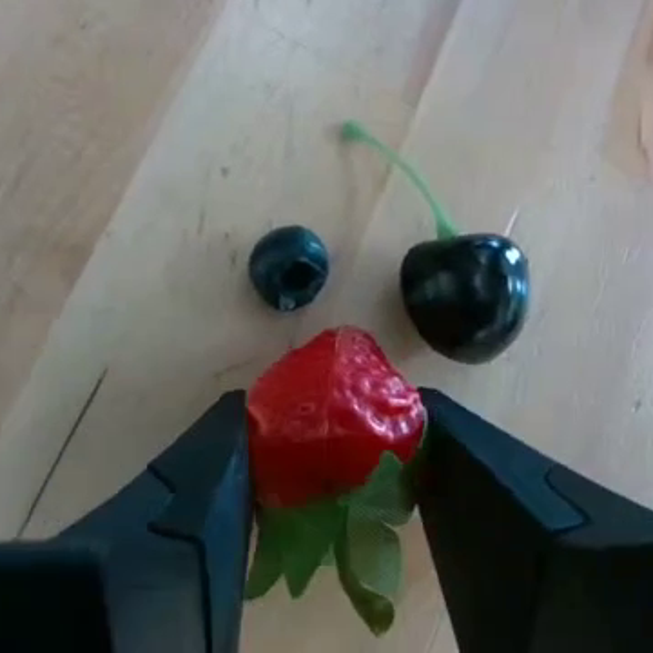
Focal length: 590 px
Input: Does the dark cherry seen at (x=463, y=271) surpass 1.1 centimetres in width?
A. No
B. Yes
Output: B.
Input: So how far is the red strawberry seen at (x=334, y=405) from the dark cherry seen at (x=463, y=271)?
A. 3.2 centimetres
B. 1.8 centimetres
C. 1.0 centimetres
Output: A.
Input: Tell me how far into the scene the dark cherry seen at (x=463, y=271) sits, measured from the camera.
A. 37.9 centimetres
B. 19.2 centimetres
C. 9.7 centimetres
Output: C.
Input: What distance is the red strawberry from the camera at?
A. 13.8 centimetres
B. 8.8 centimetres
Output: B.
